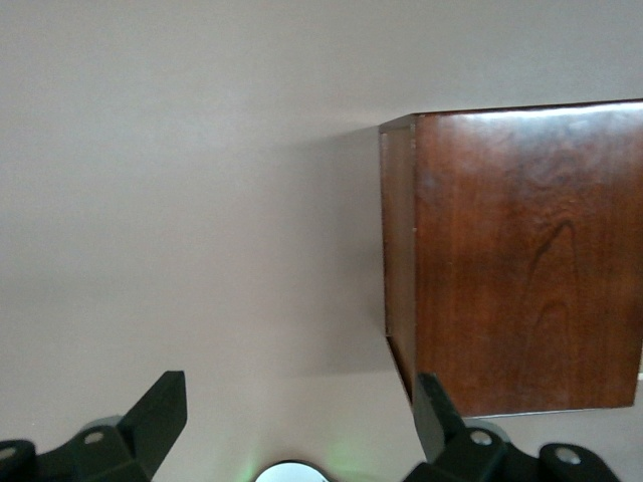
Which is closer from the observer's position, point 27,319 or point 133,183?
point 133,183

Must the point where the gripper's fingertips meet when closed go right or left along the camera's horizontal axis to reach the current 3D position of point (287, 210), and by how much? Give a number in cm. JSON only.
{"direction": "left", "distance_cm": 4.7}

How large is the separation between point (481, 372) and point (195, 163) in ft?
1.586

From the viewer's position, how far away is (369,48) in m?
0.553

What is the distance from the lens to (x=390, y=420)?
702 millimetres

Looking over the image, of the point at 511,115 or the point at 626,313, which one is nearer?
the point at 511,115

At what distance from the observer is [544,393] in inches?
17.53

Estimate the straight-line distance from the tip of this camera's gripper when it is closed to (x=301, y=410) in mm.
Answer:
580

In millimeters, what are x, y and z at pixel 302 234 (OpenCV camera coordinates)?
(-34, -17, 617)

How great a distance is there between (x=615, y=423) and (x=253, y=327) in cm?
68.0

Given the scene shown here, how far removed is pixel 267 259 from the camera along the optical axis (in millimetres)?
626

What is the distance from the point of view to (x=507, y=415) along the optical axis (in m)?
0.455

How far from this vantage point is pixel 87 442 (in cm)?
10.4

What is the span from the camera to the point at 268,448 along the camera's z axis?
0.714 m

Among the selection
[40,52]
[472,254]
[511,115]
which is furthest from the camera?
[40,52]

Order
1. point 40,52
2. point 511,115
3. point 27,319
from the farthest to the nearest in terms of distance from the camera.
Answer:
point 27,319
point 40,52
point 511,115

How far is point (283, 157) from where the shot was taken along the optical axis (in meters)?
0.588

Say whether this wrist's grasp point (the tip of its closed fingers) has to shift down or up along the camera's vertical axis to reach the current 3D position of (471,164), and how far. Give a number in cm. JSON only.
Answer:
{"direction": "up", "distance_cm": 14.2}

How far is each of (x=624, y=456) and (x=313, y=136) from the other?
81.6 centimetres

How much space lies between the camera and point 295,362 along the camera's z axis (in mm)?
671

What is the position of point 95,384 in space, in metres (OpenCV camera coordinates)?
(-0.401, 0.243, 0.676)

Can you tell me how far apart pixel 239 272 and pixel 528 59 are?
1.771 feet

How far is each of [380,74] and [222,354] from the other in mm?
515

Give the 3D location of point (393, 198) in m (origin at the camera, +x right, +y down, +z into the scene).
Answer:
(0.089, -0.061, 0.507)

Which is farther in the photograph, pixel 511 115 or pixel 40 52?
pixel 40 52

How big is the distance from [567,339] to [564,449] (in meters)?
0.397

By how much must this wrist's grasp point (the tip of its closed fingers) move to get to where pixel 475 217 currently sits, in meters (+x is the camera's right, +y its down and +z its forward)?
(0.164, -0.091, 0.231)
